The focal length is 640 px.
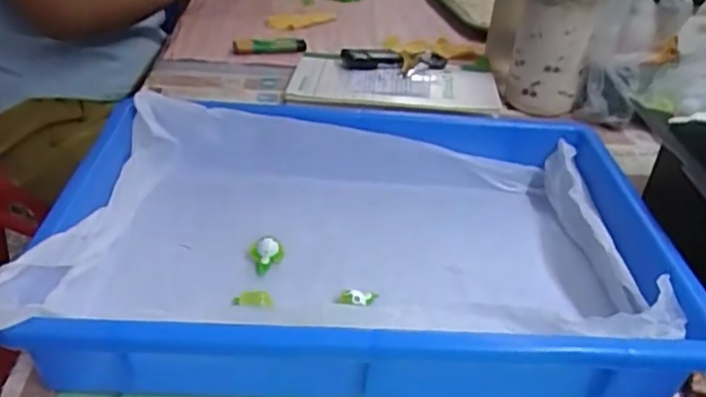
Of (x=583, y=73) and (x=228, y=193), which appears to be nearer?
(x=228, y=193)

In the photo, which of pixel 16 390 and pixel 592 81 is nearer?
pixel 16 390

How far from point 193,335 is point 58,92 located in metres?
0.84

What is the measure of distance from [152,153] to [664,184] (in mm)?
400

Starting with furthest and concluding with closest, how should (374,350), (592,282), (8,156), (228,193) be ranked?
(8,156)
(228,193)
(592,282)
(374,350)

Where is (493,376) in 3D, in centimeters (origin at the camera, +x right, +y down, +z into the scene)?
(7.1, 8.9, 31.8)

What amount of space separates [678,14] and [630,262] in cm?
29.5

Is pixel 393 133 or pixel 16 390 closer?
pixel 16 390

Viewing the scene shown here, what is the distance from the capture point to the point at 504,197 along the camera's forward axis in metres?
0.51

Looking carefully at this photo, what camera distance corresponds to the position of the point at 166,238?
46.0 centimetres

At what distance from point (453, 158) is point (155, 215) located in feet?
0.79

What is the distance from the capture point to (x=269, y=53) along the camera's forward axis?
77.9 centimetres

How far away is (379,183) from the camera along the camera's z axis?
52.5 cm

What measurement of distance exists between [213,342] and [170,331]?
2.0 cm

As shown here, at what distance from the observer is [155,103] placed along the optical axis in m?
0.50

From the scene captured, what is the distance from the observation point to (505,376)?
318 millimetres

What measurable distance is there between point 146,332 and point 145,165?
0.771ft

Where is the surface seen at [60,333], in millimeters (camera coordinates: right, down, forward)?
(-134, 62, 289)

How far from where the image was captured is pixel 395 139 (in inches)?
20.25

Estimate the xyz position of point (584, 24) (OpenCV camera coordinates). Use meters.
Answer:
(0.191, -0.144, 0.529)

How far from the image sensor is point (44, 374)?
32.6 cm

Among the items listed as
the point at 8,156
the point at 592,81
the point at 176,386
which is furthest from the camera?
the point at 8,156

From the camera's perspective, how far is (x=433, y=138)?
51.7 centimetres
